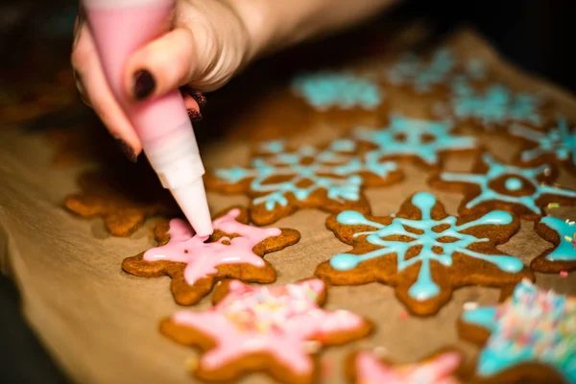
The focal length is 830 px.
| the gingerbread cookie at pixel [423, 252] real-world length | 3.1 inches |
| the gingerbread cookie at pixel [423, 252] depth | 12.5 inches |
